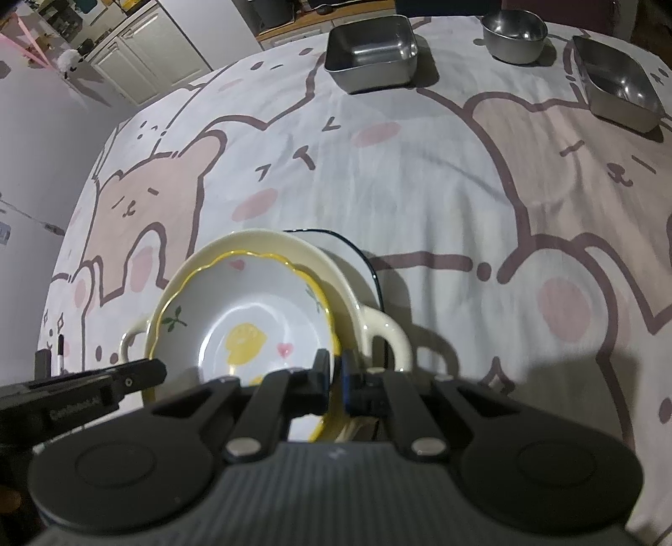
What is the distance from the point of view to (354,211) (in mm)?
258

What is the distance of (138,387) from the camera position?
0.168 metres

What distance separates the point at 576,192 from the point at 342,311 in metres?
0.223

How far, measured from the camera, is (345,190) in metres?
0.268

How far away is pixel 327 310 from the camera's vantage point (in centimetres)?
16.3

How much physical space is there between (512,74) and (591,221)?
0.660 feet

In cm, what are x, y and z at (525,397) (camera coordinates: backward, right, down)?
(-17.3, 12.8, 7.6)

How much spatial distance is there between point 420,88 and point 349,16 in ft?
5.798

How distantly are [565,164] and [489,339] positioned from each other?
178 millimetres

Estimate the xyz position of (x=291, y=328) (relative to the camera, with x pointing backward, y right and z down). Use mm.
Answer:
(-209, -30, 29)

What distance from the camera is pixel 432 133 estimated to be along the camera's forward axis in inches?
10.22

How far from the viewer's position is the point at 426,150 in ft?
0.838

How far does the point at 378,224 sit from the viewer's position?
0.247 m

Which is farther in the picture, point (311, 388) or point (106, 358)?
point (106, 358)

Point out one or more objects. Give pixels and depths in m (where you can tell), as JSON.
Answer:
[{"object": "cartoon bear tablecloth", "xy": [420, 189], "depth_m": 0.244}, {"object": "round steel bowl", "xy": [514, 27]}, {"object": "white plate", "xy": [340, 251], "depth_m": 0.204}, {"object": "white lemon bowl", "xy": [248, 318], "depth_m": 0.222}, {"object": "cream two-handled bowl", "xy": [336, 281], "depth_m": 0.177}]

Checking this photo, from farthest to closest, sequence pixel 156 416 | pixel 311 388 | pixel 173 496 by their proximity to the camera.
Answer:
pixel 311 388 > pixel 156 416 > pixel 173 496

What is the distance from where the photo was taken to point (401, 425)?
64mm

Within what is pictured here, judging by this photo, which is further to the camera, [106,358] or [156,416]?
[106,358]
